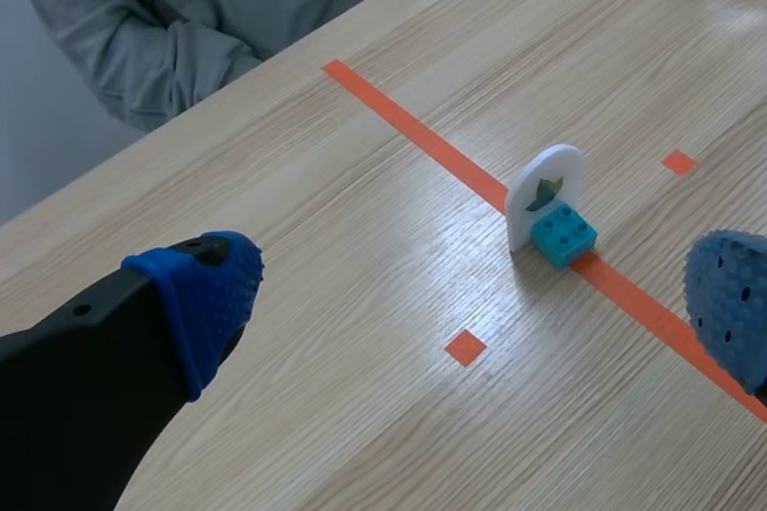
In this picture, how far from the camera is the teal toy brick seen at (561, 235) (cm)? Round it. 36 cm
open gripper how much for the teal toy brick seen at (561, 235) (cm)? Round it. 3 cm
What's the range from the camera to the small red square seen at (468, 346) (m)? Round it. 0.36 m
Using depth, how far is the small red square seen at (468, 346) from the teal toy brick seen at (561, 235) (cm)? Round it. 10 cm
